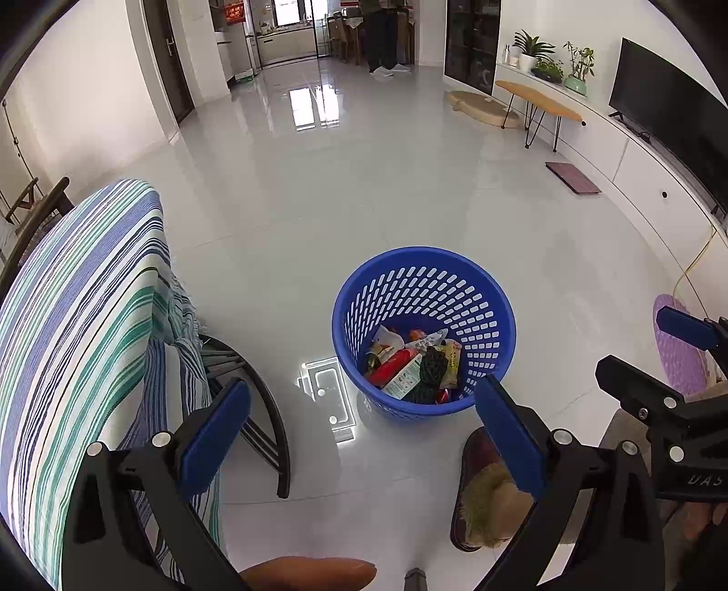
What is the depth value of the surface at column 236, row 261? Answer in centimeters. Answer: 77.8 cm
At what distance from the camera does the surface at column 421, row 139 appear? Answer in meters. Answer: 1.170 m
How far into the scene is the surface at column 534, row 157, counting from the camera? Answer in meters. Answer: 1.109 m
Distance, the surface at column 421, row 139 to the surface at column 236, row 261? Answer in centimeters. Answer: 102.6 cm
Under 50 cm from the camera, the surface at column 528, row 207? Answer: no
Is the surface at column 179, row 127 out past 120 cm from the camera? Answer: yes
